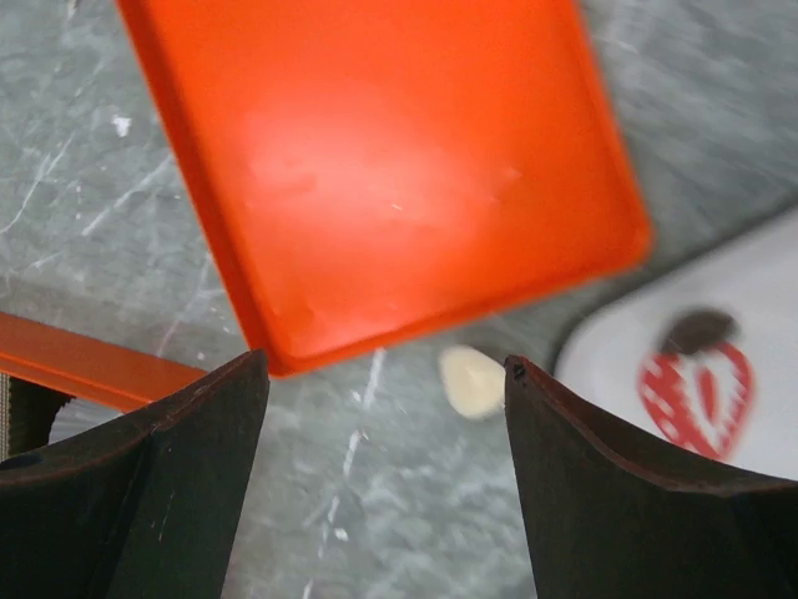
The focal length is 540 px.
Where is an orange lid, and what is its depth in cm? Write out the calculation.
Pixel: (398, 149)
Edges: (190, 195), (593, 61)
Size in the image = √((593 - 190)² + (195 - 61)²) = 425 px
Actual size ≈ 20.6 cm
Distance from the camera = focal length · actual size / size in the image = 540 · 20.6 / 425 = 26.2 cm
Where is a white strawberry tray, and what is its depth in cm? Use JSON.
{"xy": [791, 402], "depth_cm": 23.2}
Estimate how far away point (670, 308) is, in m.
0.240
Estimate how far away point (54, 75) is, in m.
0.306
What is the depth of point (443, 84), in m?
0.250
